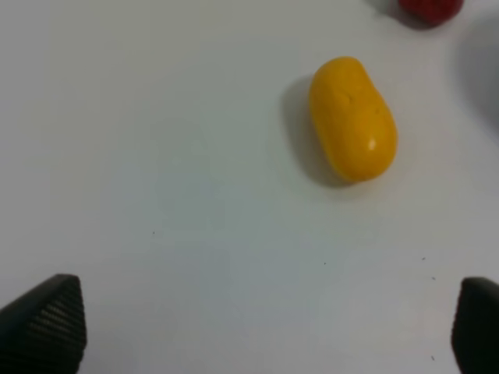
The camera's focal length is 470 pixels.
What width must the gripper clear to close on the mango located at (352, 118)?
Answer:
5.9 centimetres
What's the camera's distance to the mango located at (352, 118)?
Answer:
35.9 centimetres
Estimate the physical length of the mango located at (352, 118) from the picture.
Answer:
10.2 centimetres
